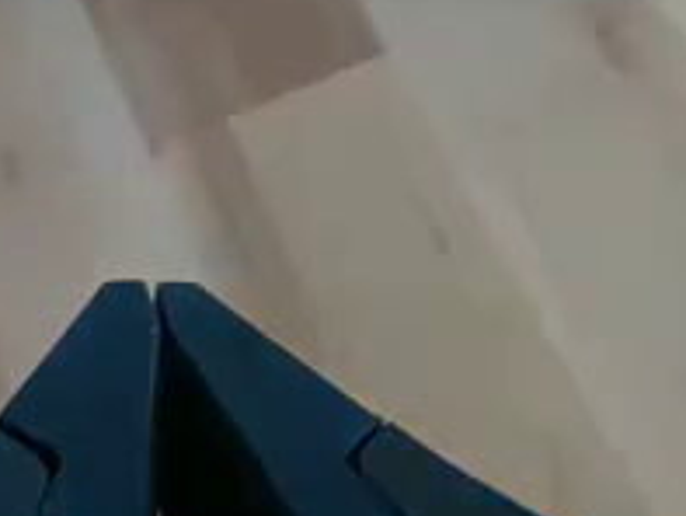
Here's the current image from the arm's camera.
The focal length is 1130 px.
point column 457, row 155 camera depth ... 19.1 cm
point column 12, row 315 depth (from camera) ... 17.8 cm
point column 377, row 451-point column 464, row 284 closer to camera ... point column 377, row 451
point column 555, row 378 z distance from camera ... 18.3 cm
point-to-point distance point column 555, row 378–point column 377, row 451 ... 11.0 cm
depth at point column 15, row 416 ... 7.4 cm
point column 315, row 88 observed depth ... 19.3 cm
